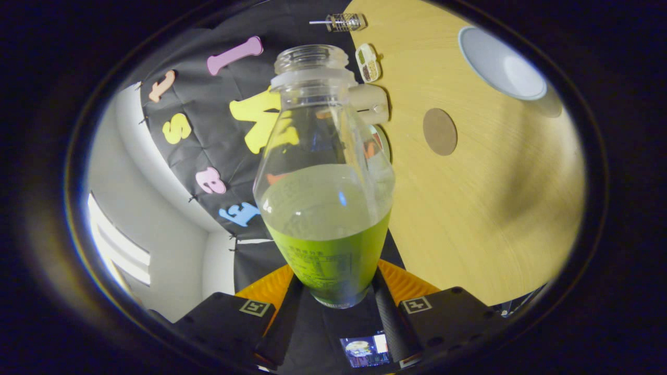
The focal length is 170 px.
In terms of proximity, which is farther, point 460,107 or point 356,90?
point 356,90

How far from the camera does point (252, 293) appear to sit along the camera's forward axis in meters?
0.074

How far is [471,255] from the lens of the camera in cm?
21.7

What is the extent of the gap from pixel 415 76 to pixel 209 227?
2145 mm

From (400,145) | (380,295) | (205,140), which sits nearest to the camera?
(380,295)

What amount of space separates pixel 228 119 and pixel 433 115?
85.9cm

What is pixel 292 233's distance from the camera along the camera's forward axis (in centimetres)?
6.2

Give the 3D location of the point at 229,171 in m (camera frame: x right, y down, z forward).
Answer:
(-0.667, -0.139, 0.870)

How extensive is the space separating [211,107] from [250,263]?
1.234m

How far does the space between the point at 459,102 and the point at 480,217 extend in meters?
0.216

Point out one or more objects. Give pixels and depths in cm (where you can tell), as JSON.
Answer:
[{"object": "white cup", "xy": [503, 65]}, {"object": "light wooden desk", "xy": [495, 209]}, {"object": "round brown coaster", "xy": [440, 131], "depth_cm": 26.4}, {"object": "small white container", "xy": [368, 62]}, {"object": "clear plastic bottle", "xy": [322, 183]}]

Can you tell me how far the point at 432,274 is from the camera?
39.4 centimetres

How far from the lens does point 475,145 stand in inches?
7.03

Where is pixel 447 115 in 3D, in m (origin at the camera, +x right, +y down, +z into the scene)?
(0.195, -0.154, 0.222)

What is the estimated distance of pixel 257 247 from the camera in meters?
1.149

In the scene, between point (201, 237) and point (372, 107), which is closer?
point (372, 107)

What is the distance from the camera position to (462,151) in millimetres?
217

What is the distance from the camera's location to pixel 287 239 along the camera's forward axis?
2.57 inches
